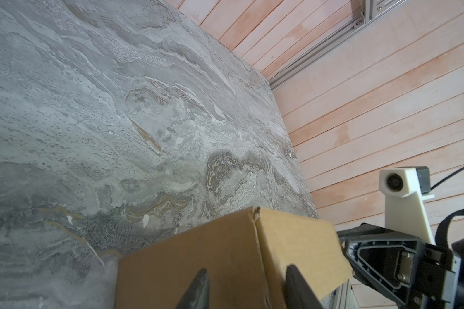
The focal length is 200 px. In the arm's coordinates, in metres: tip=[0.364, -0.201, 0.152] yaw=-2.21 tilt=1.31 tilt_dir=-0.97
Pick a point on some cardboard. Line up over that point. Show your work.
Cardboard: at (245, 246)
Where the gripper would land: (247, 274)
Offset right in the image ≈ -0.003 m
Offset up in the image ≈ 0.011 m
Image right, in the arm's axes = (cos(yaw), sin(yaw)) = (cos(-2.21), sin(-2.21)) = (-0.597, -0.803)
Image up, in the arm's axes = (-sin(yaw), cos(yaw)) = (0.803, -0.597)
Move = offset right · image right + offset up · image up = -0.003 · (-0.597, -0.803) + 0.011 · (0.803, -0.597) = (0.011, -0.004) m
New position = tip + move = (0.364, -0.201) + (0.011, -0.004) = (0.375, -0.205) m
Distance to move = √(0.011² + (-0.004)²) = 0.012 m
Lined up before the move (within 0.02 m)? 0.012 < 0.02, so yes
